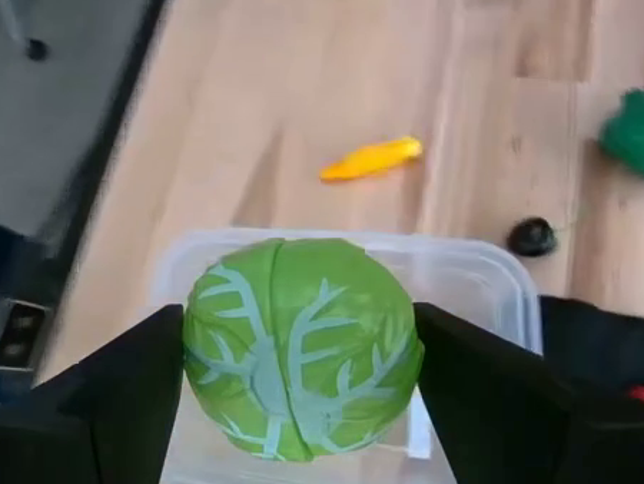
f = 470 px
What distance is the green cabbage ball at pixel (302, 344) from the camera at (centimeters)?
Answer:
8.7 centimetres
What's the grasp width for the green cabbage ball at pixel (302, 344) (centimeters)?
Answer:
4.8 centimetres
